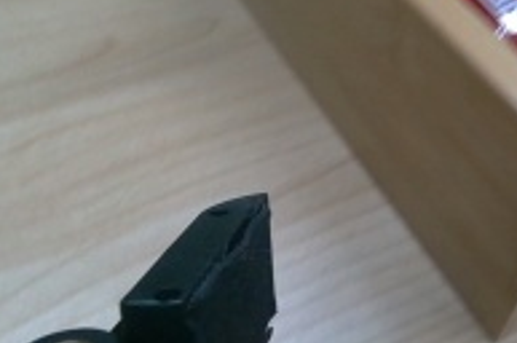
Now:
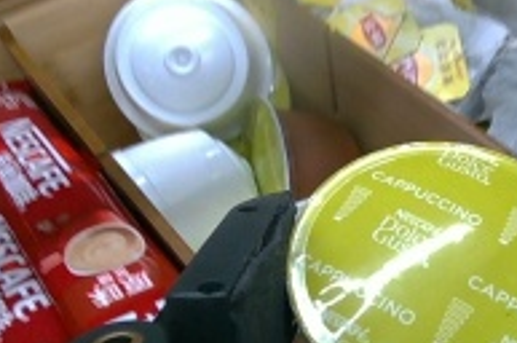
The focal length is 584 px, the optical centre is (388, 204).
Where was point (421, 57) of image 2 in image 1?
out of view
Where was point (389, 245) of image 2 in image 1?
out of view
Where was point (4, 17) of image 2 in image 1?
out of view
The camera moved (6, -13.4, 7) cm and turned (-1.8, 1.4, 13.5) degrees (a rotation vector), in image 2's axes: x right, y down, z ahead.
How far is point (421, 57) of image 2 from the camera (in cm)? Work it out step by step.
Same point in image 1: out of view, so can't triangulate
Depth ≈ 18.6 cm
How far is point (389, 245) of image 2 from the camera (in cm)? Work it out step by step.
Same point in image 1: out of view, so can't triangulate
Depth ≈ 8.6 cm
